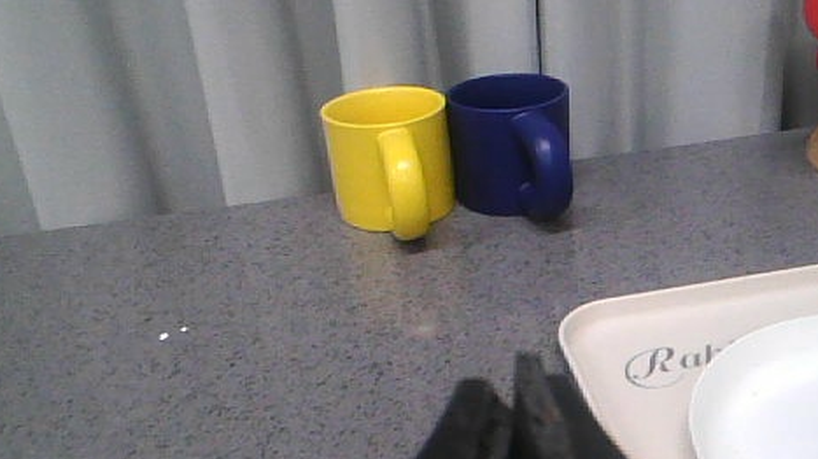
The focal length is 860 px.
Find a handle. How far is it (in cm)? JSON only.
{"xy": [396, 144], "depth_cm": 56.2}
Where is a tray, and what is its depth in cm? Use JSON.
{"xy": [638, 351], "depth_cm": 45.4}
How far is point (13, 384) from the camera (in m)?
0.472
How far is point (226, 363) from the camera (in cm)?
47.5
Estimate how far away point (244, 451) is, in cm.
40.7
